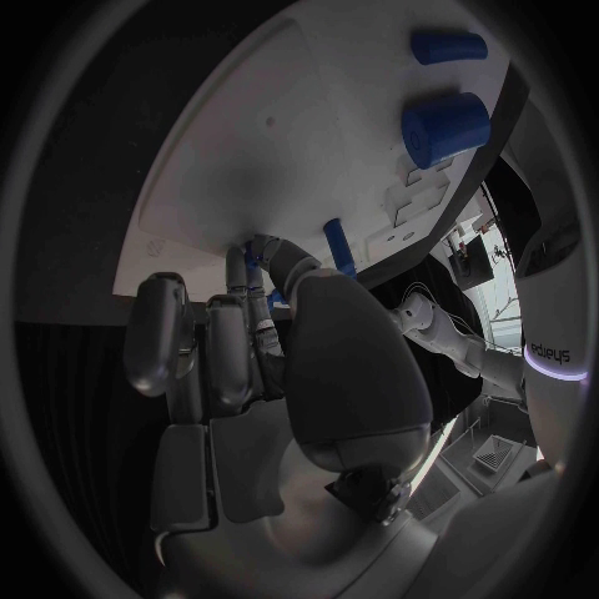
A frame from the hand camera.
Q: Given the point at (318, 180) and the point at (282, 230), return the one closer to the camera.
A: point at (318, 180)
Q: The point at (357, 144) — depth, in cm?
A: 8.6
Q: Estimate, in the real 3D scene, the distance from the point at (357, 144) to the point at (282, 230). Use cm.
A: 7.3
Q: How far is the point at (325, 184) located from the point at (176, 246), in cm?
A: 11.4
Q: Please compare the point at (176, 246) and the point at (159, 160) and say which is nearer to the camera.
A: point at (159, 160)
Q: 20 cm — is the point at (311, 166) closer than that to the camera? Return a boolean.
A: True
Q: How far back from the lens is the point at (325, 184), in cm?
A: 9.7
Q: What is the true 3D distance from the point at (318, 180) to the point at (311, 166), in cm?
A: 1.2
